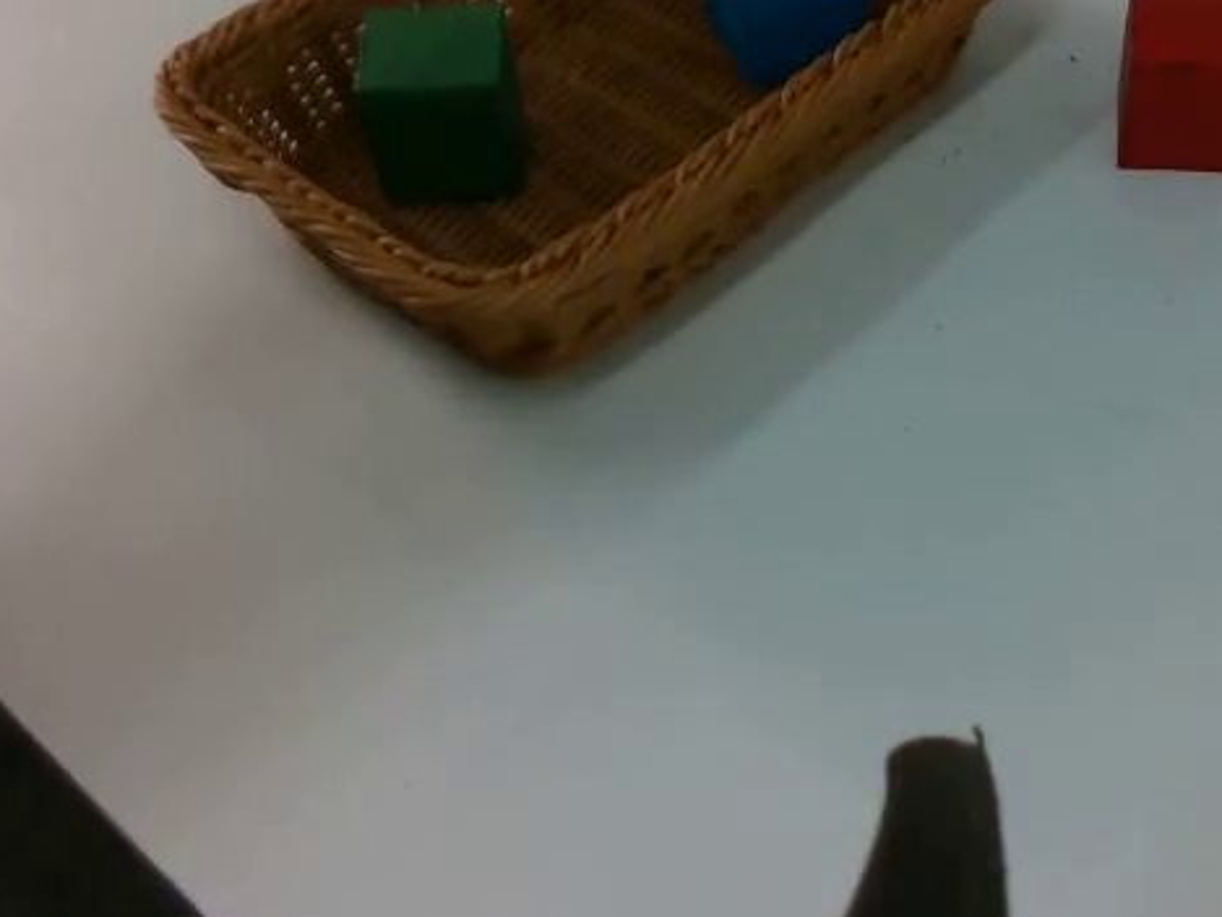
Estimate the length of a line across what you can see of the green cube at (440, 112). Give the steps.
True size ≈ 6.8 cm
Endpoints: (434, 6), (446, 201)
Size in pixels = √((446 − 434)² + (201 − 6)²) = 195 px
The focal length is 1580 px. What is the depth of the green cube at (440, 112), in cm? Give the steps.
Distance from the camera = focal length × true size / size in pixels = 1580 × 6.8 / 195 = 55.1 cm
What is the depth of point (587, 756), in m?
0.439
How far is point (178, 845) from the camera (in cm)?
42.7
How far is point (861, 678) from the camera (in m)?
0.451
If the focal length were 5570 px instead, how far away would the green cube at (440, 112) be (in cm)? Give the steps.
Distance from the camera = focal length × true size / size in pixels = 5570 × 6.8 / 195 = 194.2 cm
